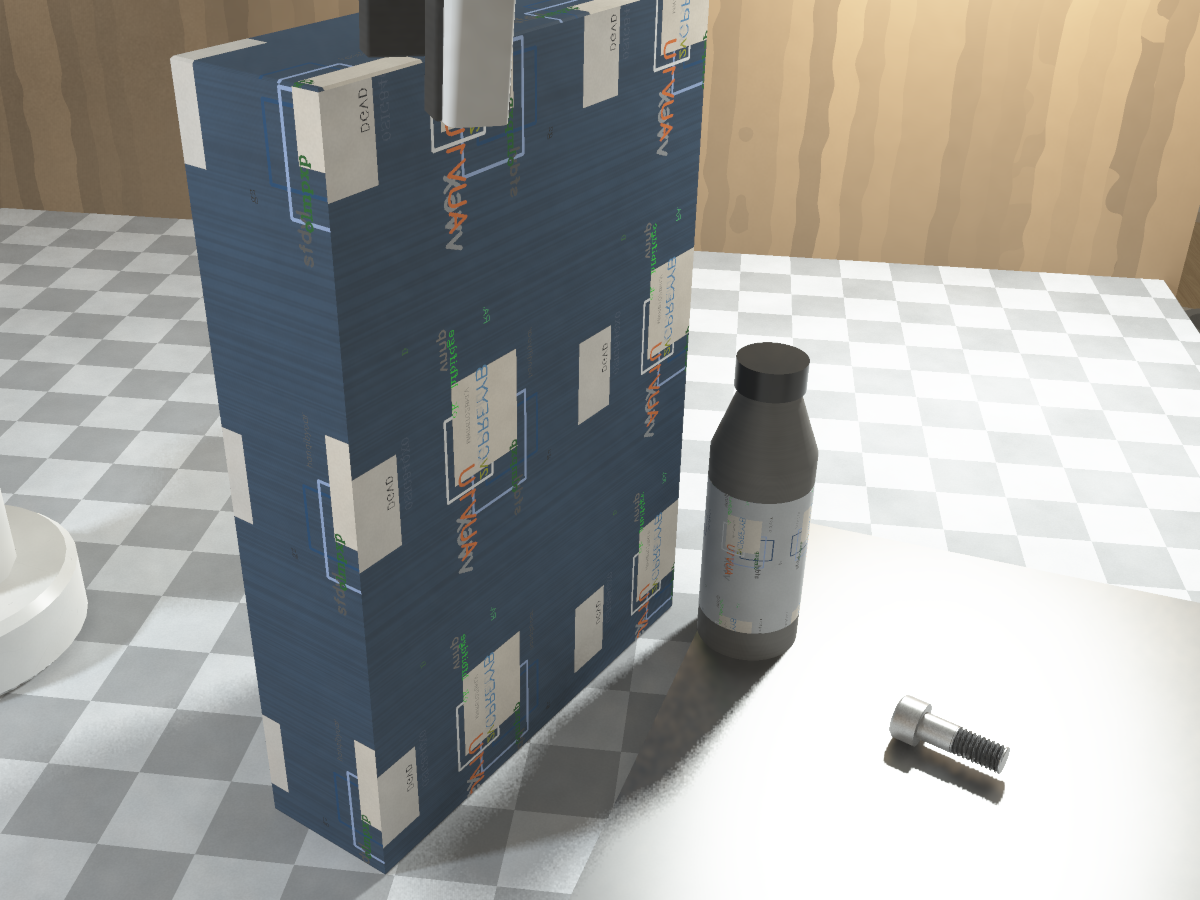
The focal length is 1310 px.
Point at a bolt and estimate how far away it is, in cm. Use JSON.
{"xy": [944, 734], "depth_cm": 52.4}
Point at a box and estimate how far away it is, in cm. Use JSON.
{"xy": [444, 387], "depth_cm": 41.5}
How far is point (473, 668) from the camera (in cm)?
48.2
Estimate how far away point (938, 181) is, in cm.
96.7
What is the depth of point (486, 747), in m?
0.508
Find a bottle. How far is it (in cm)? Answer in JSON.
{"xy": [758, 507], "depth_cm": 54.2}
